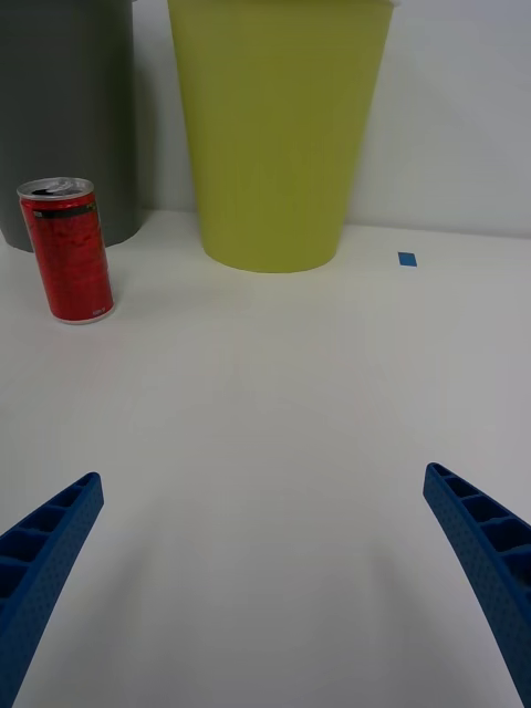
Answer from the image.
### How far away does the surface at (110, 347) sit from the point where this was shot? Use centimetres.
It's 33.4 centimetres away.

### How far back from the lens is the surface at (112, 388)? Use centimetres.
About 29.6 centimetres.

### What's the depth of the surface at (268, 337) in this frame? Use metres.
I'd say 0.354 metres.

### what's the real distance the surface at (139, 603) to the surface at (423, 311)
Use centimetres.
Looks like 32.9 centimetres.

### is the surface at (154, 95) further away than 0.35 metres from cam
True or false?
True

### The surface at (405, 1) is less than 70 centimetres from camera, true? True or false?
True

